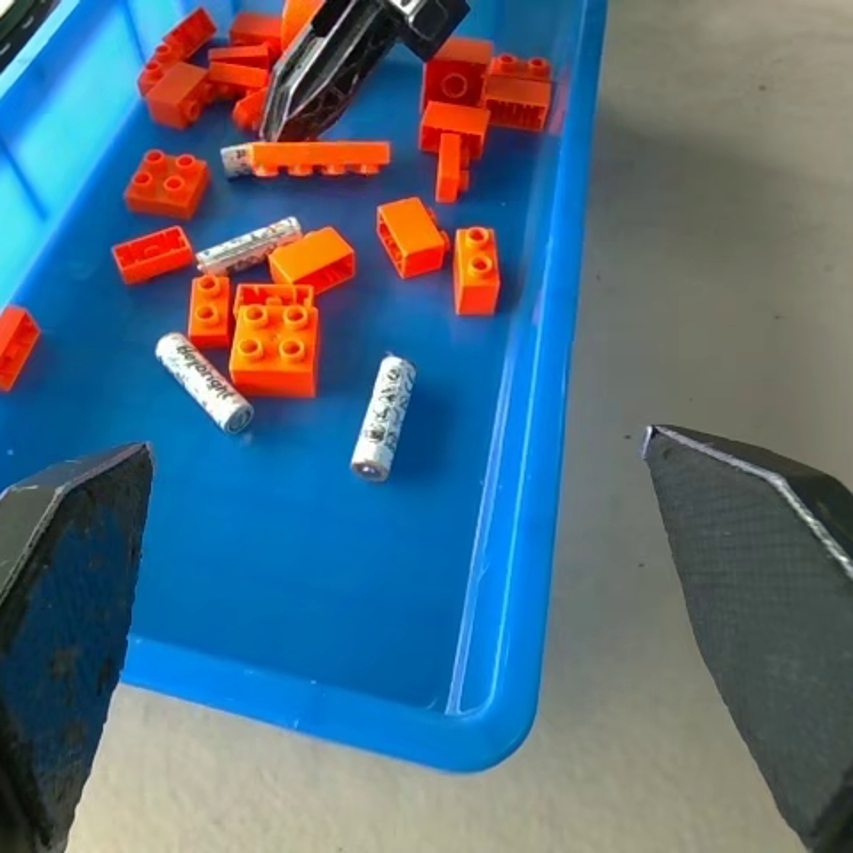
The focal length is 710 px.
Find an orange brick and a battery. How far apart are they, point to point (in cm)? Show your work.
Orange brick: at (477, 262), depth ≈ 26.3 cm
Battery: at (178, 354), depth ≈ 26.1 cm
Difference across the image ≈ 11.6 cm
Depth difference = 26.3 - 26.1 = 0.2 cm
Total distance = sqrt(difference across the image^2 + depth difference^2) = sqrt(11.6^2 + 0.2^2) = 11.6 cm
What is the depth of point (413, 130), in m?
0.331
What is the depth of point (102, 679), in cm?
8.0
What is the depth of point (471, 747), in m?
0.149
